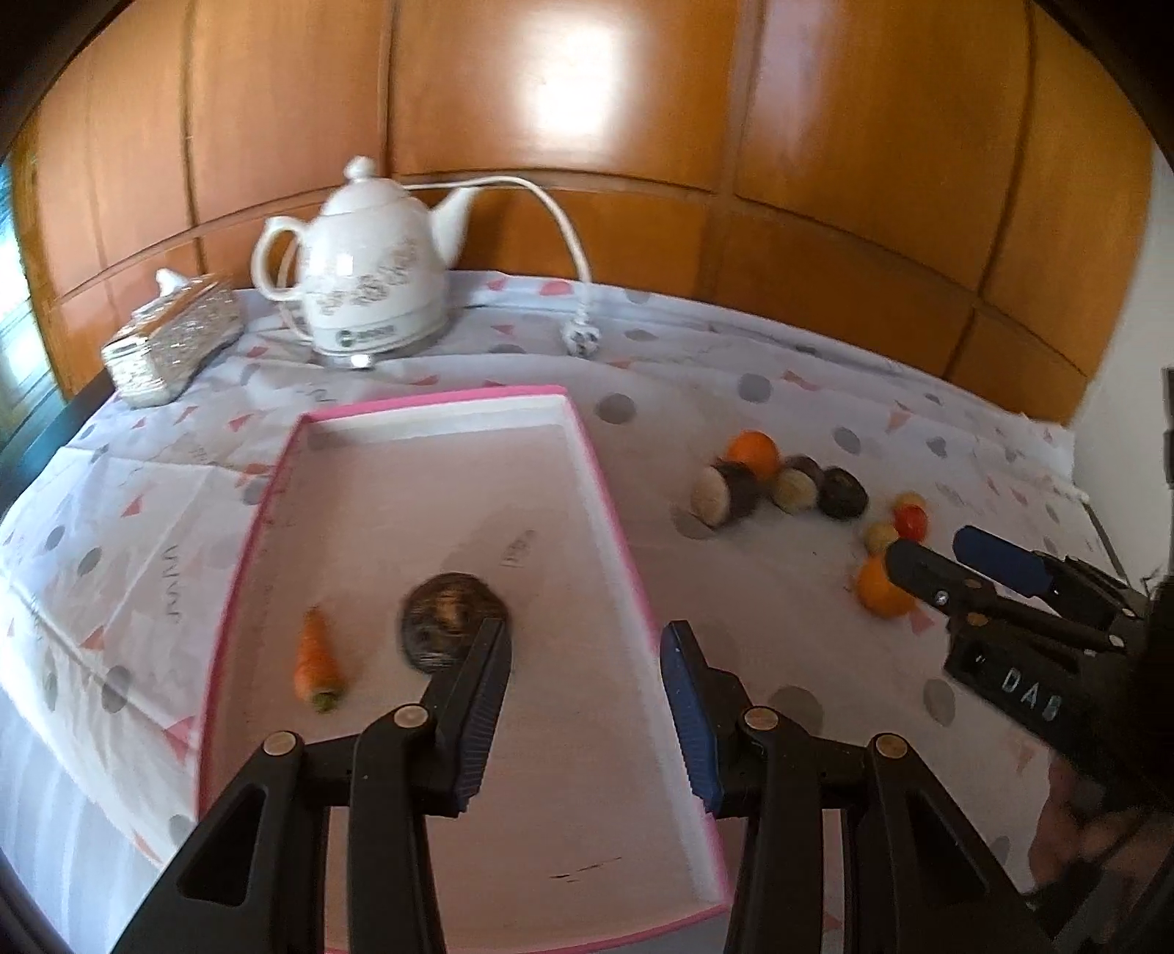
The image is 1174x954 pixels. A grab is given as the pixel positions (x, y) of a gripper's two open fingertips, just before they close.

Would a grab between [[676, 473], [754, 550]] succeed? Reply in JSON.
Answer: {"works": true}

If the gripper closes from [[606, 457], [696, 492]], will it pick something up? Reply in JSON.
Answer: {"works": false, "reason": "finger_hits_object"}

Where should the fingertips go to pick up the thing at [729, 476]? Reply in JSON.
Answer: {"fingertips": [[676, 487], [766, 526]]}

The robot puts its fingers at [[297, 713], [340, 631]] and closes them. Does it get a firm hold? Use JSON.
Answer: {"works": false, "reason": "slips"}

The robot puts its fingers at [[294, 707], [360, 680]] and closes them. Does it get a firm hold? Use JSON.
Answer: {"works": true}

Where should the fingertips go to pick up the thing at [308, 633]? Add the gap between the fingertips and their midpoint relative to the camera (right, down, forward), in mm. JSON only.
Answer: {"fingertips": [[277, 689], [361, 652]], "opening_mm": 45, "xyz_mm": [-116, 70, 164]}

